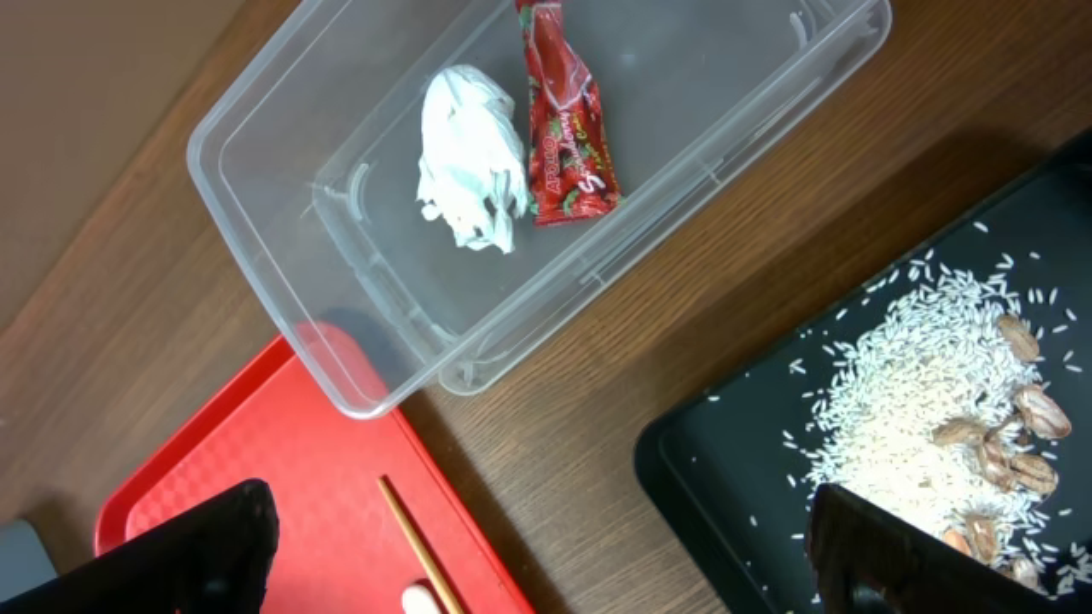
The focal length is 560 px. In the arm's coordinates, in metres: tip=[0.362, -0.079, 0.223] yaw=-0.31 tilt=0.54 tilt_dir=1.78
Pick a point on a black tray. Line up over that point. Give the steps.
Black tray: at (714, 459)
Going straight down, the gripper lands at: (656, 379)
Offset right in the picture ≈ 0.031 m
Offset up in the picture ≈ -0.042 m
Picture right, in the arm's axes = (cos(yaw), sin(yaw)) = (cos(-0.31), sin(-0.31)) = (0.952, -0.305)
Picture up, in the arm's axes = (-sin(yaw), cos(yaw)) = (0.305, 0.952)
Move = offset right × picture right + offset up × picture up = 0.031 × (0.952, -0.305) + (-0.042) × (0.305, 0.952) = (0.017, -0.049) m
Goal = tip + move = (0.362, -0.079) + (0.017, -0.049) = (0.379, -0.128) m
Distance to move = √(0.017² + (-0.049)²) = 0.052 m
Already lined up (within 0.02 m)? 0.052 ≥ 0.02, so no
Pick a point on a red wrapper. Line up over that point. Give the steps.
Red wrapper: at (574, 185)
Going straight down, the gripper lands at: (656, 379)
Offset right in the picture ≈ -0.043 m
Offset up in the picture ≈ 0.109 m
Picture right, in the arm's axes = (cos(yaw), sin(yaw)) = (cos(-0.31), sin(-0.31)) = (0.952, -0.305)
Picture up, in the arm's axes = (-sin(yaw), cos(yaw)) = (0.305, 0.952)
Move = offset right × picture right + offset up × picture up = -0.043 × (0.952, -0.305) + 0.109 × (0.305, 0.952) = (-0.008, 0.117) m
Goal = tip + move = (0.362, -0.079) + (-0.008, 0.117) = (0.354, 0.038) m
Distance to move = √((-0.008)² + 0.117²) = 0.117 m
Already lined up (within 0.02 m)? 0.117 ≥ 0.02, so no
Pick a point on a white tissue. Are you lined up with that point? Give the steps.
White tissue: at (471, 152)
Going straight down, the gripper lands at: (656, 379)
Offset right in the picture ≈ -0.102 m
Offset up in the picture ≈ 0.130 m
Picture right, in the arm's axes = (cos(yaw), sin(yaw)) = (cos(-0.31), sin(-0.31)) = (0.952, -0.305)
Picture up, in the arm's axes = (-sin(yaw), cos(yaw)) = (0.305, 0.952)
Move = offset right × picture right + offset up × picture up = -0.102 × (0.952, -0.305) + 0.130 × (0.305, 0.952) = (-0.057, 0.155) m
Goal = tip + move = (0.362, -0.079) + (-0.057, 0.155) = (0.305, 0.076) m
Distance to move = √((-0.057)² + 0.155²) = 0.165 m
Lined up (within 0.02 m)? 0.165 ≥ 0.02, so no
